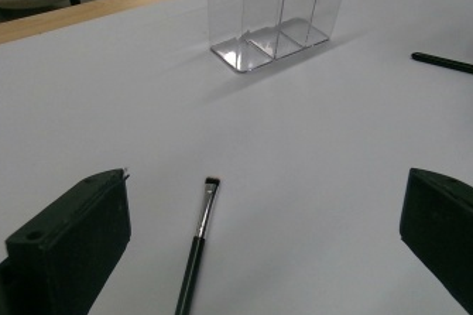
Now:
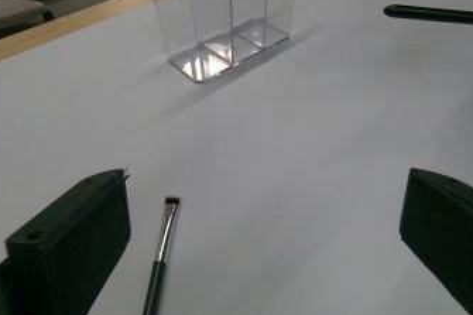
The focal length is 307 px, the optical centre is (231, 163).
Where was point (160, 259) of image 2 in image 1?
[200, 235]
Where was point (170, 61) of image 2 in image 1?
[212, 49]
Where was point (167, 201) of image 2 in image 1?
[207, 181]
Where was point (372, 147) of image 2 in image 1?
[409, 152]
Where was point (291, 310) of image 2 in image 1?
[328, 298]
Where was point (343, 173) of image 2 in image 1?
[381, 173]
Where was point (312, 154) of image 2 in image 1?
[350, 152]
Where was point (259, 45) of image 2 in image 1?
[300, 44]
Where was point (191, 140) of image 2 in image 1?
[231, 127]
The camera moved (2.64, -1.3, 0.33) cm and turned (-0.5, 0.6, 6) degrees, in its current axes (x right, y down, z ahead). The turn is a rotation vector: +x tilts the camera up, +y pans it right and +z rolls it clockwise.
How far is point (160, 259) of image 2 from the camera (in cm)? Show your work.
Same point in image 1: (200, 235)
Lens distortion: small
Without the rotation = (200, 235) rotated by (0.5, -0.6, -6) degrees = (204, 235)
Disparity in x = 204 - 160 = 44 px
Pixels from centre = 204 - 231 = -27 px
Depth = (focal length * move right - pixels from centre * move ahead) / disparity = (307 * 2.64 - (-27) * 0.33) / 44 = (810.48 - (-8.91)) / 44 = 819.39 / 44 = 18.6 cm
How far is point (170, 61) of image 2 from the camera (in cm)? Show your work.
Same point in image 1: (212, 49)
Lens distortion: small
Without the rotation = (212, 49) rotated by (0.5, -0.6, -6) degrees = (197, 49)
Disparity in x = 197 - 170 = 27 px
Pixels from centre = 197 - 231 = -34 px
Depth = (focal length * move right - pixels from centre * move ahead) / disparity = (307 * 2.64 - (-34) * 0.33) / 27 = (810.48 - (-11.22)) / 27 = 821.7 / 27 = 30.4 cm
